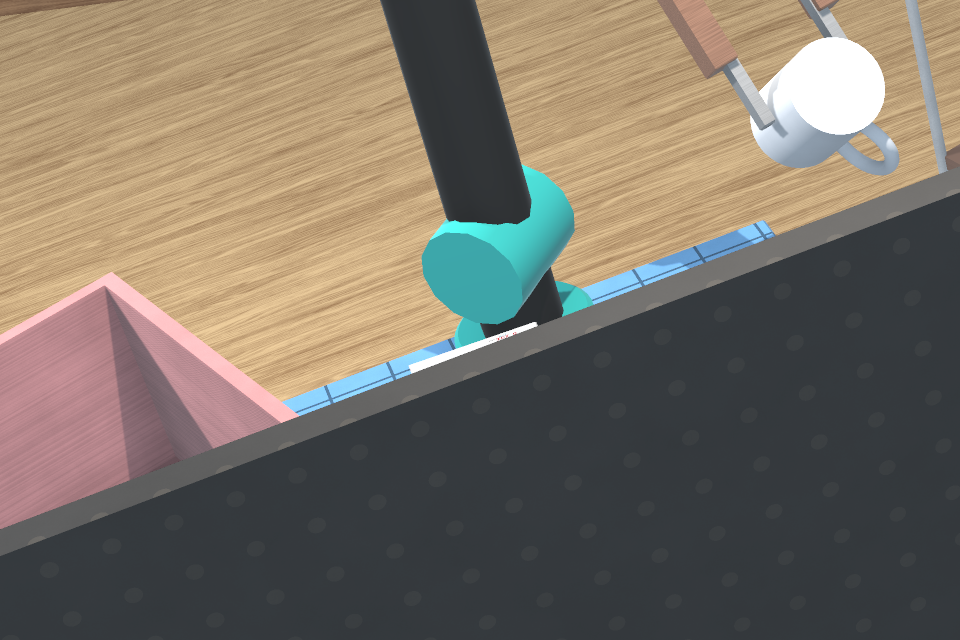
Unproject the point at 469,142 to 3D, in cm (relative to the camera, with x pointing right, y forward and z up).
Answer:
(-0.8, 190.5, 13.0)

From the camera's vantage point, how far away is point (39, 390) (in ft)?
6.473

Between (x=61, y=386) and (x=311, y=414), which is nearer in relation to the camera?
(x=311, y=414)

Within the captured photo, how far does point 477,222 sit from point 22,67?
111.92 inches

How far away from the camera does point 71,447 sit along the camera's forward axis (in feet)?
6.582

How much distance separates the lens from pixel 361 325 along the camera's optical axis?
11.984 ft

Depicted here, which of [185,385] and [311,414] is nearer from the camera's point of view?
[311,414]

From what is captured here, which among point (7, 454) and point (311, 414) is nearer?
point (311, 414)

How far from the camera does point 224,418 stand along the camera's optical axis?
1877 mm

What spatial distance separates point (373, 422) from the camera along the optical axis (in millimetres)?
1159

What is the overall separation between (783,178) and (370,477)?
2.562m

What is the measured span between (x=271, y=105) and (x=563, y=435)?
3.131m

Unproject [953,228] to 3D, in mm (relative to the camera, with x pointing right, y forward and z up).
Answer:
(215, 1187, 42)

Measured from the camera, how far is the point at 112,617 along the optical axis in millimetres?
1174

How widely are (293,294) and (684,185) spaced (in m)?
0.584

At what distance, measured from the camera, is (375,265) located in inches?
148.59

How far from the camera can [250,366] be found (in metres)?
3.642
